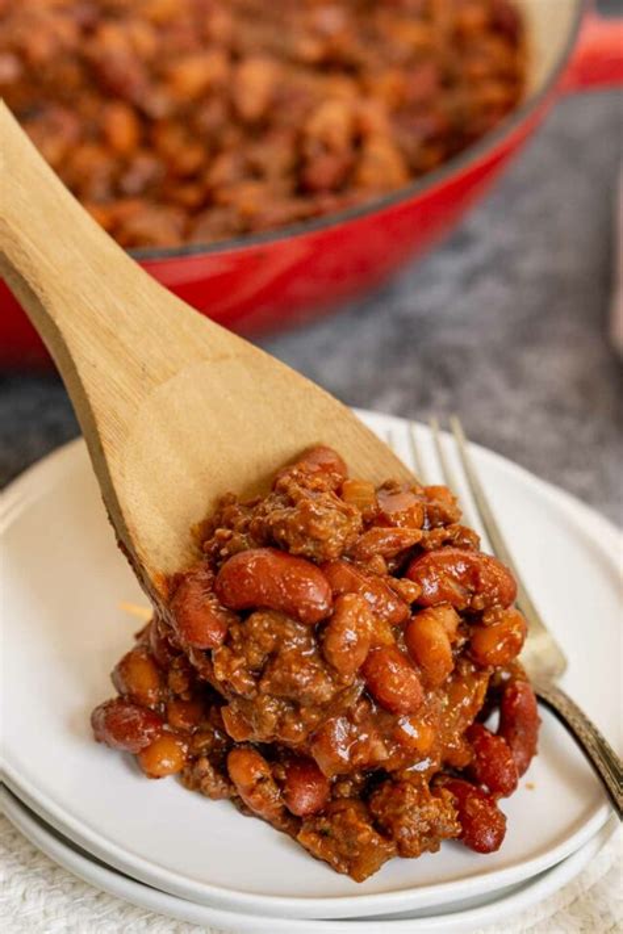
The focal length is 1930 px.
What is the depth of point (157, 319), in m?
0.320
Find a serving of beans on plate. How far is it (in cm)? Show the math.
Location: (337, 669)
Endpoints: (167, 602), (534, 752)
Size in the image = sqrt((534 - 167)^2 + (752 - 602)^2) = 396 px
Real size: about 6.0 cm
Distance from the camera = focal length * real size / size in the image = 1930 * 6.0 / 396 = 29.2 cm
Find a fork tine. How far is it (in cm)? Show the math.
Location: (492, 523)
Endpoints: (450, 418), (534, 625)
Size in the image = sqrt((534 - 450)^2 + (625 - 418)^2) = 223 px
Real size: about 3.9 cm
Distance from the camera = focal length * real size / size in the image = 1930 * 3.9 / 223 = 33.8 cm
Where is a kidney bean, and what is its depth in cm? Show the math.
Location: (275, 585)
Endpoints: (218, 572), (330, 597)
Size in the image = sqrt((330 - 218)^2 + (597 - 572)^2) = 115 px
Real size: about 1.7 cm
Distance from the camera = focal length * real size / size in the image = 1930 * 1.7 / 115 = 28.5 cm
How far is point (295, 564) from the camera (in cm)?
28.6
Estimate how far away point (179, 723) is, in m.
0.303
